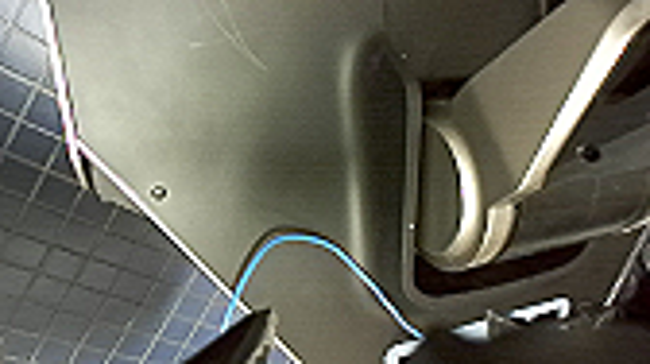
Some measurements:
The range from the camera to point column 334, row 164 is 27.2 cm.
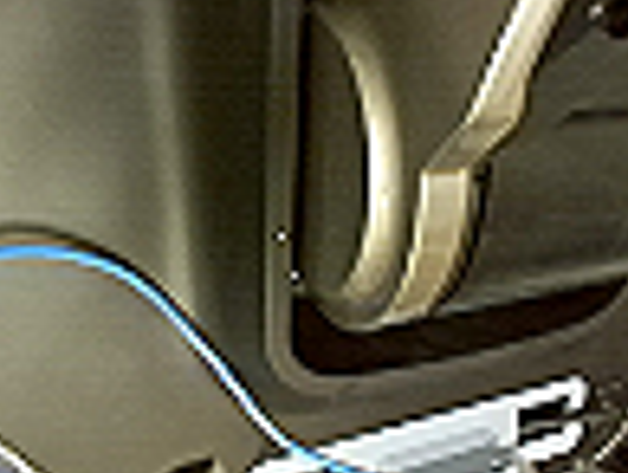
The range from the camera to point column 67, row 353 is 22.7 cm.
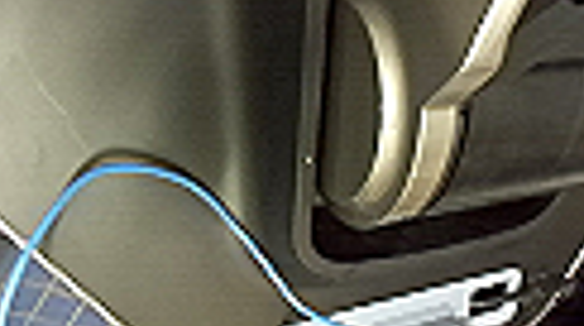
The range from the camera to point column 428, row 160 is 17.2 cm.
